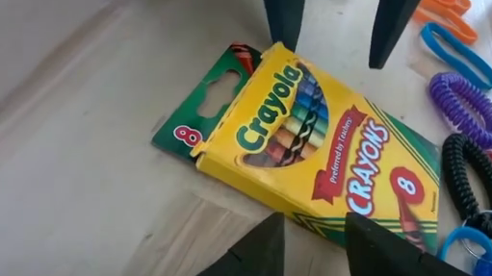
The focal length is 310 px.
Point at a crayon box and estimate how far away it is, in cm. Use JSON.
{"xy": [305, 146], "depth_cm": 11.6}
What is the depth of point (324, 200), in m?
0.109
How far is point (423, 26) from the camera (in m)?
0.233
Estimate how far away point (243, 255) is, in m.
0.072
